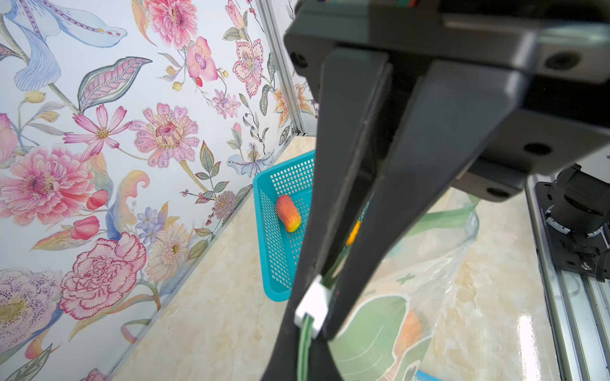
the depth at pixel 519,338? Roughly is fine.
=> 330 mm
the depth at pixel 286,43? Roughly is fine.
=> 76 mm
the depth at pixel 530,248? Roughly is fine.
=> 407 mm
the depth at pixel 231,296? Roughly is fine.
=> 497 mm
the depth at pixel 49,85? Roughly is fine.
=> 341 mm
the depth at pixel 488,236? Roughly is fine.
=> 441 mm
